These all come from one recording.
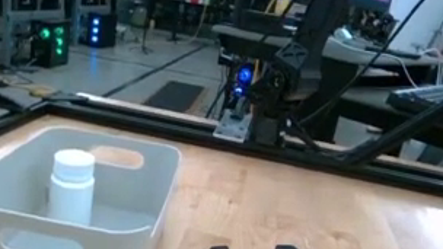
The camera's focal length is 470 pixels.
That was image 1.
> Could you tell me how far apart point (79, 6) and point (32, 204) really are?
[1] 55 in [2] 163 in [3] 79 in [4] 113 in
[2]
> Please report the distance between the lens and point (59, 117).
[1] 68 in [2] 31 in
[2]
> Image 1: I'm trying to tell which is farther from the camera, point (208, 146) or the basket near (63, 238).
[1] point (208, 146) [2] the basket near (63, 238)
[1]
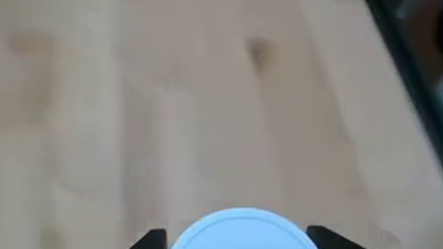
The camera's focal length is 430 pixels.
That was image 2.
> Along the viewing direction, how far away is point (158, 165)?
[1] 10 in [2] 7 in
[1]
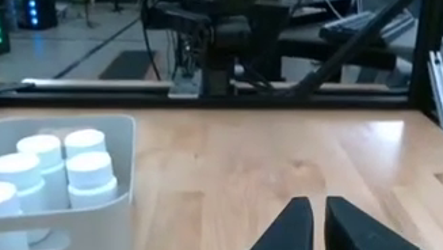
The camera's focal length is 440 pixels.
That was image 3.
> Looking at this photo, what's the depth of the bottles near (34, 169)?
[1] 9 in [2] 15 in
[2]
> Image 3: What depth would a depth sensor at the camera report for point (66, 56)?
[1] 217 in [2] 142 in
[2]
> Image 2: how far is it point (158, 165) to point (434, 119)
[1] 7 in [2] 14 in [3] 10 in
[1]
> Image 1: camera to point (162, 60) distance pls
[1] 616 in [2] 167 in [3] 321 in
[2]
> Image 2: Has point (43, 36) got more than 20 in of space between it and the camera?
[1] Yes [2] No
[2]
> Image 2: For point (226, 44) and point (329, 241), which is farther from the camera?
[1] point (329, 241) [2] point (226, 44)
[2]
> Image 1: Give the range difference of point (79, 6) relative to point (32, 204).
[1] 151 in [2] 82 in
[1]
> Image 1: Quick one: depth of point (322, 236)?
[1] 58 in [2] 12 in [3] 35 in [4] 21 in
[4]
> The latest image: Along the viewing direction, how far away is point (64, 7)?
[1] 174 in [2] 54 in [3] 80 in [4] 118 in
[1]
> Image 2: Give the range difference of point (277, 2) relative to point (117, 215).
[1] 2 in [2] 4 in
[2]
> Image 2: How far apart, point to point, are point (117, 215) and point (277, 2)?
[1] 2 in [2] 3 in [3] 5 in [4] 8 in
[4]
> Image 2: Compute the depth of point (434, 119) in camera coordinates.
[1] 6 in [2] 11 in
[2]
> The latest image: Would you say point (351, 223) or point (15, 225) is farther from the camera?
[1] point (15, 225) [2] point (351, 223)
[1]
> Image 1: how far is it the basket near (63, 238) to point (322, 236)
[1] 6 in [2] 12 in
[2]
